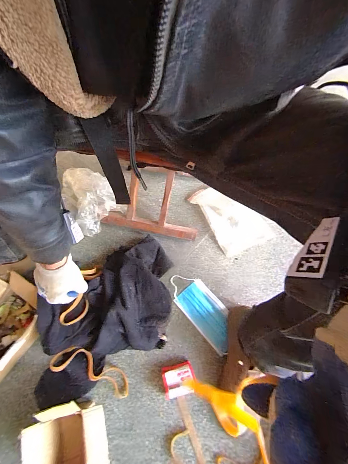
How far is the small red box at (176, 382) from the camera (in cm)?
51.7
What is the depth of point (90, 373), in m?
0.50
